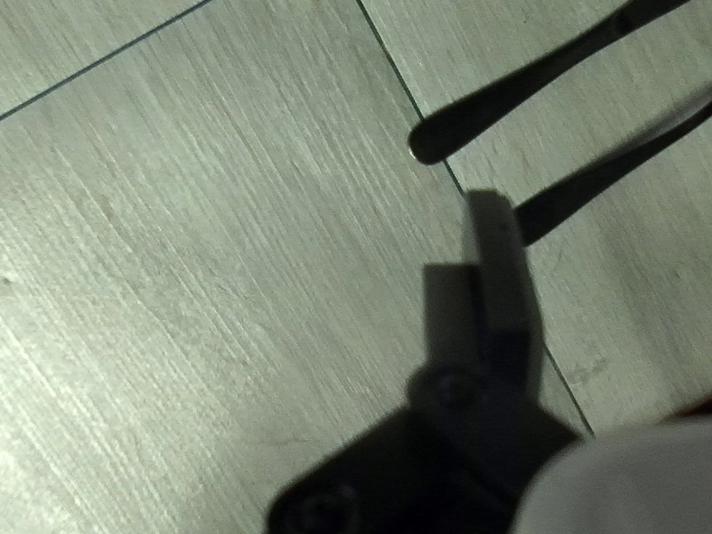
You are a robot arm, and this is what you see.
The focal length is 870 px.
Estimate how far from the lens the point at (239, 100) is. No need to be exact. It's roughly 41 centimeters from the lens.
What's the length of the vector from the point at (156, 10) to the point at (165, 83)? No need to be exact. It's about 3 centimeters.
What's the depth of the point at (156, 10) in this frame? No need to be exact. That's 39 centimeters.
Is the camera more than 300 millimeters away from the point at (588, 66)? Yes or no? Yes.
